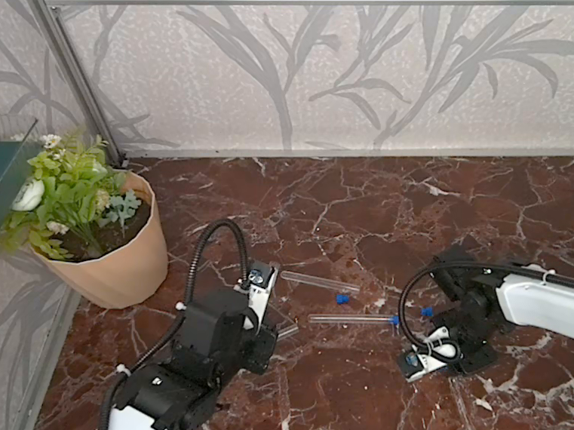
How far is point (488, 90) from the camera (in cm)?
115.3
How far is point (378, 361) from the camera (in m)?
0.93
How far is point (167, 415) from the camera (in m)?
0.55
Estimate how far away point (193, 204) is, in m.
1.15
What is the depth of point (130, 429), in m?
0.53
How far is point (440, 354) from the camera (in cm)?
79.6
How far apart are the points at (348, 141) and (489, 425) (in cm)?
65.9
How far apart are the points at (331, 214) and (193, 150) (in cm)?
37.5
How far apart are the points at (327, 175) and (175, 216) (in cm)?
32.6
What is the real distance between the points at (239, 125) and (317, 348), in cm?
53.0
